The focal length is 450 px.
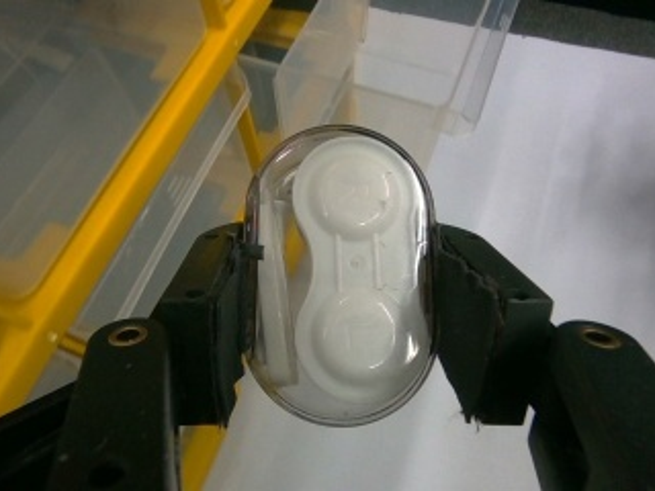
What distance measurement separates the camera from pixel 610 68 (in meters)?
0.440

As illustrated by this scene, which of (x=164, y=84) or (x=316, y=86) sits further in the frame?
(x=316, y=86)

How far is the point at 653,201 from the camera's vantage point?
37.6cm

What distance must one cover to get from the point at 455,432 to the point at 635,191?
0.250m

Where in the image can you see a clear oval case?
(342, 277)

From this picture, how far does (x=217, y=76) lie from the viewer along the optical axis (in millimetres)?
164

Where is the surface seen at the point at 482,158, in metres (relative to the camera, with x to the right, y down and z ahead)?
(0.133, -0.076, 0.396)

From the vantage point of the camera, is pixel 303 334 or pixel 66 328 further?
pixel 66 328

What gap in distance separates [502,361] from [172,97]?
5.26 inches

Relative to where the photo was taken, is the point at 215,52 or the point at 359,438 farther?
the point at 359,438

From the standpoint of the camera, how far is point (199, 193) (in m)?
0.190

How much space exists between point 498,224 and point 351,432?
0.200m

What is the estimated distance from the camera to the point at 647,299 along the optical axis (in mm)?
340

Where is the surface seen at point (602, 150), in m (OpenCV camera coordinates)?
(0.236, -0.082, 0.399)

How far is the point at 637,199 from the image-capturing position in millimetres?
377

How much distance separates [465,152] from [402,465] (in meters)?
0.259

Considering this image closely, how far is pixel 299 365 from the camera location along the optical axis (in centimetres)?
8.1

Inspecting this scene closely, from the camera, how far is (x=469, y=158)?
0.396 m
